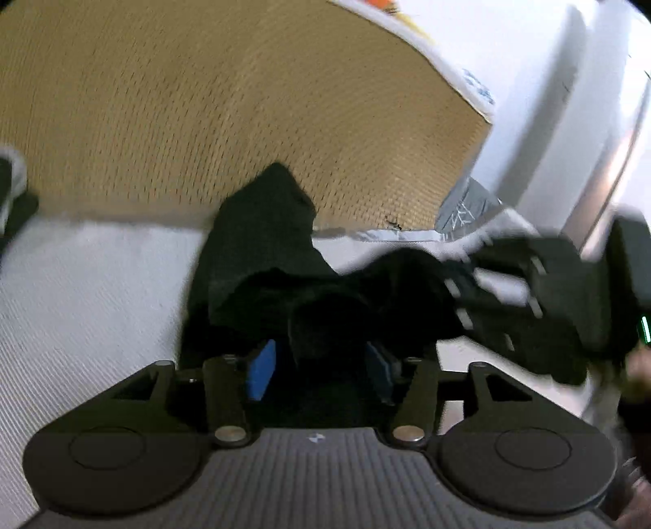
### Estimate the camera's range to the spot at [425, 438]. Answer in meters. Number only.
0.059

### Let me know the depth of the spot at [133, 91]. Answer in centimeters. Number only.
30.4

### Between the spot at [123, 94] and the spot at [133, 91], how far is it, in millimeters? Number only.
16

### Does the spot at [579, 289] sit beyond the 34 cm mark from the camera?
No.

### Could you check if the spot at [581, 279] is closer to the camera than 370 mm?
Yes.

